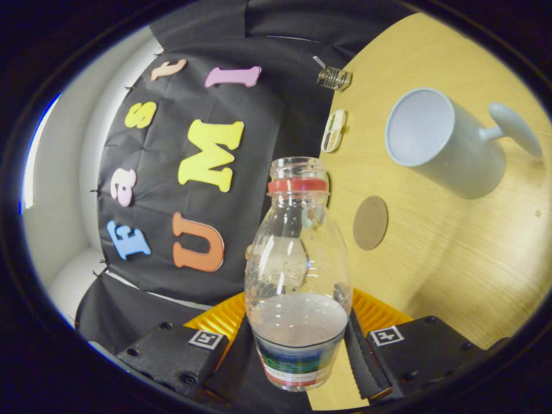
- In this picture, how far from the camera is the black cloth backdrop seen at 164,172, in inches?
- approximately 31.9 in
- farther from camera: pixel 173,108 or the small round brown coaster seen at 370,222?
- pixel 173,108
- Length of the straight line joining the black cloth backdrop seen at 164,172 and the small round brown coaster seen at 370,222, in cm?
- approximately 91.8 cm
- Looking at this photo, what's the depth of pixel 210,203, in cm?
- approximately 81.9 cm
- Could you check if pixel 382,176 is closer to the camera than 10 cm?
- no
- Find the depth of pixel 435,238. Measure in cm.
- approximately 16.5 cm
